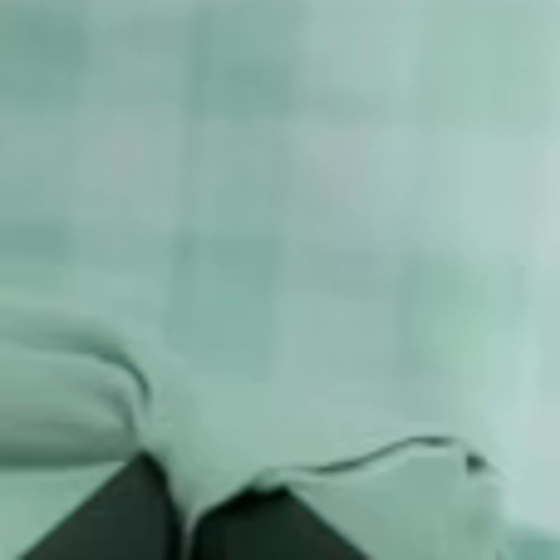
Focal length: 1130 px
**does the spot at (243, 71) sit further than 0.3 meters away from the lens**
Yes.

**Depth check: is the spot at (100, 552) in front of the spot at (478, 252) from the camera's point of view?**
Yes.

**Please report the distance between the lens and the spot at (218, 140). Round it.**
0.39 meters.

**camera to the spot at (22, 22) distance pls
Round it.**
0.41 meters.

